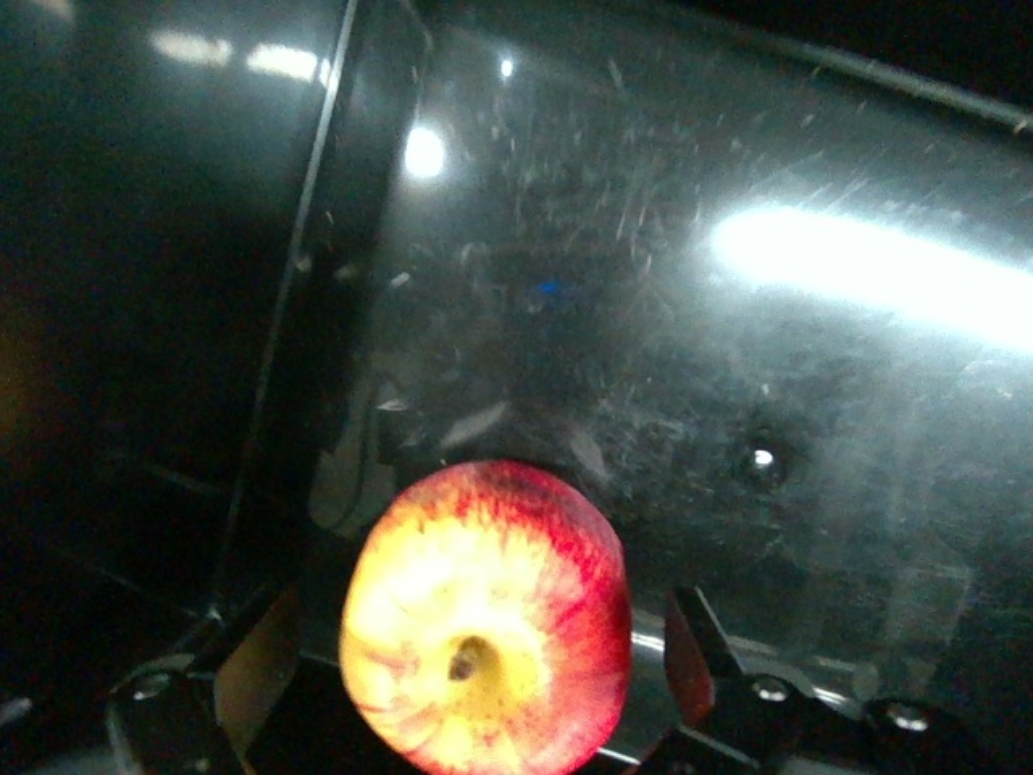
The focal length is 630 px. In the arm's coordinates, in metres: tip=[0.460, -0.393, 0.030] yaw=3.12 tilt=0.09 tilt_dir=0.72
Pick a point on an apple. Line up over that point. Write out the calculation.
Apple: at (486, 622)
Going straight down, the gripper lands at: (482, 630)
Gap right in the picture ≈ 0.006 m
Gap up in the picture ≈ 0.020 m
Picture right, in the arm's axes = (cos(yaw), sin(yaw)) = (cos(3.12), sin(3.12)) = (-1.000, 0.022)
Picture up, in the arm's axes = (-sin(yaw), cos(yaw)) = (-0.022, -1.000)
Move = gap right × picture right + gap up × picture up = 0.006 × (-1.000, 0.022) + 0.020 × (-0.022, -1.000) = (-0.006, -0.020) m
Goal = tip + move = (0.460, -0.393) + (-0.006, -0.020) = (0.454, -0.413) m
Distance to move = √((-0.006)² + (-0.020)²) = 0.021 m
Lined up already (within 0.02 m)? 0.021 ≥ 0.02, so no
